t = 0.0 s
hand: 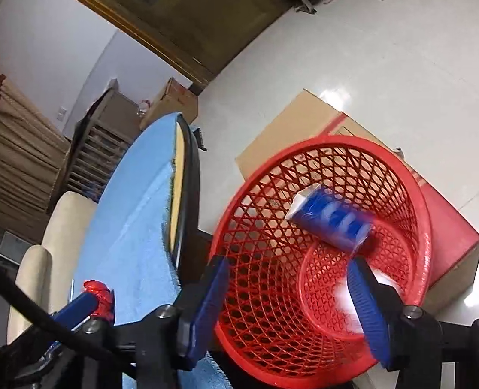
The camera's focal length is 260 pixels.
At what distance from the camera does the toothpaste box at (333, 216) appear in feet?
0.9 feet
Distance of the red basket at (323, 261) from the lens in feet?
1.1 feet
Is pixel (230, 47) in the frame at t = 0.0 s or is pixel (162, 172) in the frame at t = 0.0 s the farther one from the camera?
pixel (230, 47) in the frame at t = 0.0 s
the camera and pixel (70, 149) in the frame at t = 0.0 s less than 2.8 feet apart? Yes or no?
no
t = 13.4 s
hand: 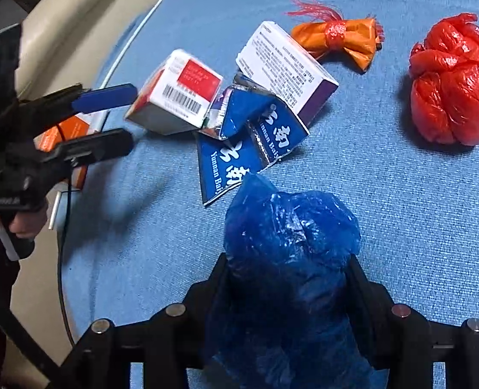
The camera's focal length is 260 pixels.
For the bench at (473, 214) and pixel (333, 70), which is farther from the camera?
pixel (333, 70)
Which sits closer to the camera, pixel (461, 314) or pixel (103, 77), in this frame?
pixel (461, 314)
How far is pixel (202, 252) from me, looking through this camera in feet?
0.5 feet
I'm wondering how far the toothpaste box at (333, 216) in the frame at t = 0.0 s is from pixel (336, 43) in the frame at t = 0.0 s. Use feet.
4.7 feet
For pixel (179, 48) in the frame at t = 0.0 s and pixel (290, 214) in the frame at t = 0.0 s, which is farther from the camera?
pixel (179, 48) in the frame at t = 0.0 s
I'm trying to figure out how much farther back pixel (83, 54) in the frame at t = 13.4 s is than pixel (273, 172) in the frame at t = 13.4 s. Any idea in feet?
1.0 feet
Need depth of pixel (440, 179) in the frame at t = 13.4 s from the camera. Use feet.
0.3 feet
